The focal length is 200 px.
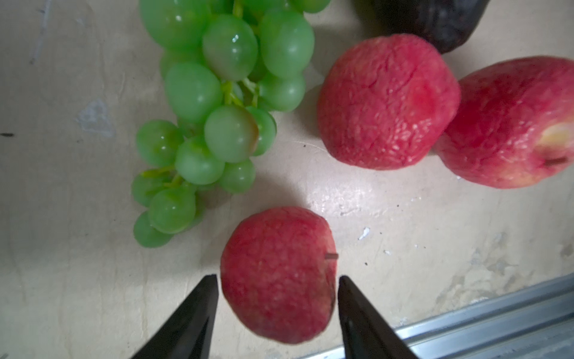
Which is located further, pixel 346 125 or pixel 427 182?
pixel 427 182

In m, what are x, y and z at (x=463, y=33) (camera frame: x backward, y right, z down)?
(-0.085, 0.080, -0.055)

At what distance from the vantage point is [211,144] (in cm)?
6.5

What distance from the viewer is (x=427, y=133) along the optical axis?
7.2 centimetres

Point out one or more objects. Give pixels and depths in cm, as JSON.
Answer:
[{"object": "metal rail", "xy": [497, 313], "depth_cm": 17.1}, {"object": "wrinkled apple", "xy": [278, 248], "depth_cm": 8.8}]

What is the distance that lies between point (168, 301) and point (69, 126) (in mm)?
106

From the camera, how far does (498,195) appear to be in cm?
14.8

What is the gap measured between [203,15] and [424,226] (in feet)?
0.566

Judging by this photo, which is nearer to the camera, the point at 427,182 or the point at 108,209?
the point at 108,209

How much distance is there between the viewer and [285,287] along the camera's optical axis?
0.271 ft

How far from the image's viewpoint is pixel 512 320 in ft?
0.575

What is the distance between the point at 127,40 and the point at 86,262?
11.5 centimetres

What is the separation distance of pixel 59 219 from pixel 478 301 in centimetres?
29.8

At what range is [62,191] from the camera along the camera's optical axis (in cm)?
10.6

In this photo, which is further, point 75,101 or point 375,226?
point 375,226

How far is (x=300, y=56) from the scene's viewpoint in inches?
2.56

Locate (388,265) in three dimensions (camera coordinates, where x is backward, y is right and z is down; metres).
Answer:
(-0.145, 0.081, 0.062)

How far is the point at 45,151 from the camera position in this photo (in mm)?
101
